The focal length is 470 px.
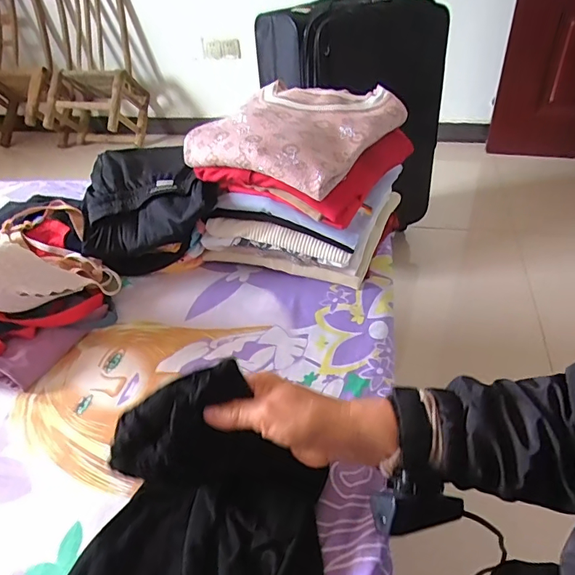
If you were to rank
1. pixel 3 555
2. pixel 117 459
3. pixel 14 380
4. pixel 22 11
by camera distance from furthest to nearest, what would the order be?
1. pixel 22 11
2. pixel 14 380
3. pixel 3 555
4. pixel 117 459

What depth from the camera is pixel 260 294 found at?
0.693 metres

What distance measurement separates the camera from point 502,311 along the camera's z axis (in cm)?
139.0

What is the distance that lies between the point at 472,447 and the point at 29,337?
52.6cm

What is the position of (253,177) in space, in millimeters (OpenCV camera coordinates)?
(-43, -140, 604)

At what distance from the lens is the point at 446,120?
6.338ft

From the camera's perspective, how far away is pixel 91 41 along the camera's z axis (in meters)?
2.108

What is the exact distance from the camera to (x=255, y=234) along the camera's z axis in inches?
26.17

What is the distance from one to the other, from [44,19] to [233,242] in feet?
6.729

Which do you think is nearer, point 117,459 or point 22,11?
point 117,459

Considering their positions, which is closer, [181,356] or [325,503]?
[325,503]

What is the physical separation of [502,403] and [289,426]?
0.165 m

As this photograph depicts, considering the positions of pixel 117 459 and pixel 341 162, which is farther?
pixel 341 162

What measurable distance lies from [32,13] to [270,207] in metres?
2.115

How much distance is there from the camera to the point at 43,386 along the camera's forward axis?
0.568 m

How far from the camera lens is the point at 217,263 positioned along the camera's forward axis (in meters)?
0.745

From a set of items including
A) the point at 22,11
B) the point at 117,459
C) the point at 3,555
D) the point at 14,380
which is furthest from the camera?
the point at 22,11

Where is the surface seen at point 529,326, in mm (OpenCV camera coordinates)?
(707, 113, 1381)

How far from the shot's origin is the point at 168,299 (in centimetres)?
69.2

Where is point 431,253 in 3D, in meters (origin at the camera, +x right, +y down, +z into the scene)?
(0.498, -0.117, 1.634)

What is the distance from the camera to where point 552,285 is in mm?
1740

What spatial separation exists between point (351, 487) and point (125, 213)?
483 millimetres

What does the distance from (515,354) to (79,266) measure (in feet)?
4.126
